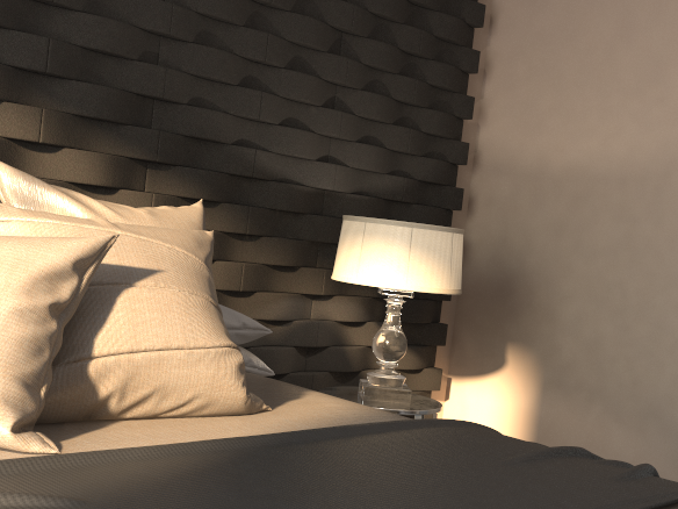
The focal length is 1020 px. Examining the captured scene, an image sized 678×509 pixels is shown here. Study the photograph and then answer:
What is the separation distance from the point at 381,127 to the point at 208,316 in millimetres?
2020

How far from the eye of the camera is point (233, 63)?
3499mm

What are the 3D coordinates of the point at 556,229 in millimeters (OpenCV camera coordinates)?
(925, -107, 4283)

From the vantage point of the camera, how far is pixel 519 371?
4.37m

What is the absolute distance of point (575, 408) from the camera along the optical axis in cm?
416

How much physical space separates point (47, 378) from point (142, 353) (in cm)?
24

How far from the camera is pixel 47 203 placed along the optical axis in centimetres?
248

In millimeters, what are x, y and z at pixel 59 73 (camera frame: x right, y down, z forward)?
(-798, -518, 3050)

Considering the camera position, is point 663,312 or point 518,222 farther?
point 518,222

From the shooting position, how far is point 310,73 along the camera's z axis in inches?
149

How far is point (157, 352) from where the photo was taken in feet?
6.83

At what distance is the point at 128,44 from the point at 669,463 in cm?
248

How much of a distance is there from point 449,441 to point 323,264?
1.86m

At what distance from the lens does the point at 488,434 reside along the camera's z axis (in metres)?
2.30

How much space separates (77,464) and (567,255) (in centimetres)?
296

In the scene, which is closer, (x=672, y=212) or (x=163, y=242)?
(x=163, y=242)

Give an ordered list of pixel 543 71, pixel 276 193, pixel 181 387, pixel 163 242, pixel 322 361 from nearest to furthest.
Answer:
pixel 181 387, pixel 163 242, pixel 276 193, pixel 322 361, pixel 543 71

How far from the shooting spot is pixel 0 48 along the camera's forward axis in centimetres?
294

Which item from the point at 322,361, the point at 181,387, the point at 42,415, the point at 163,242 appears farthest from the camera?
the point at 322,361

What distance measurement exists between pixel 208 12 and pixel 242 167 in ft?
1.72

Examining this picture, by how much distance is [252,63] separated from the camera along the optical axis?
3.60 meters

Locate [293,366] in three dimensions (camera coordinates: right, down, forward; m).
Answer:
(-0.17, 0.42, 3.85)
